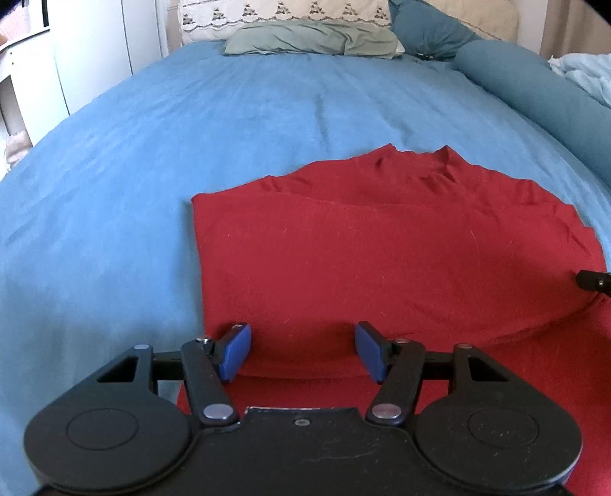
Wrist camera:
Operator: Can you tell how far the red garment at (382, 267) is from the camera? Use mm. Answer in JSON.
Robot: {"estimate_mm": 171}
Operator: The point at (215, 269) is how far from the red garment at (382, 267)? Use mm. Answer in JSON.
Robot: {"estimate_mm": 102}
Operator: How far apart, point to point, are the point at (501, 118) and the blue bed at (229, 115)? Use mm. Answer in JSON.
Robot: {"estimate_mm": 559}
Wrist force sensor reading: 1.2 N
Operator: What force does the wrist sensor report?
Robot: 1.2 N
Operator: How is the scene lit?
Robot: Bright, soft indoor light
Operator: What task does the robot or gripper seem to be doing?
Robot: Folding a garment
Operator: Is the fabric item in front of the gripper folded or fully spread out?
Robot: It is partly folded, with one part laid over another.
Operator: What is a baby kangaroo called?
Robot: A joey
